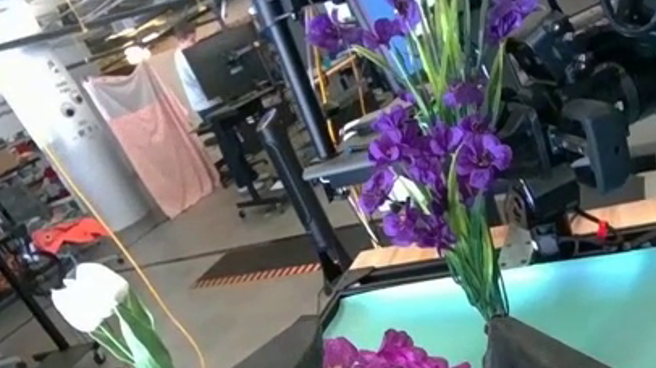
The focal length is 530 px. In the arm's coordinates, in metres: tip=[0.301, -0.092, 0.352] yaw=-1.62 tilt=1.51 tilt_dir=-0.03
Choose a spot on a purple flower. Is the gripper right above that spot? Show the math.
Purple flower: at (375, 192)
Going straight down, the gripper lands: below the picture
Gap right in the picture ≈ -0.019 m
Gap up in the picture ≈ 0.275 m
Picture right, in the arm's axes = (cos(yaw), sin(yaw)) = (cos(-1.62), sin(-1.62)) = (-0.049, -0.999)
Picture up, in the arm's axes = (-sin(yaw), cos(yaw)) = (0.999, -0.049)
Move = gap right × picture right + gap up × picture up = -0.019 × (-0.049, -0.999) + 0.275 × (0.999, -0.049) = (0.276, 0.006) m
Goal = tip + move = (0.301, -0.092) + (0.276, 0.006) = (0.577, -0.086) m
Distance to move = √(0.276² + 0.006²) = 0.276 m
Lined up (within 0.02 m)? 0.276 ≥ 0.02, so no
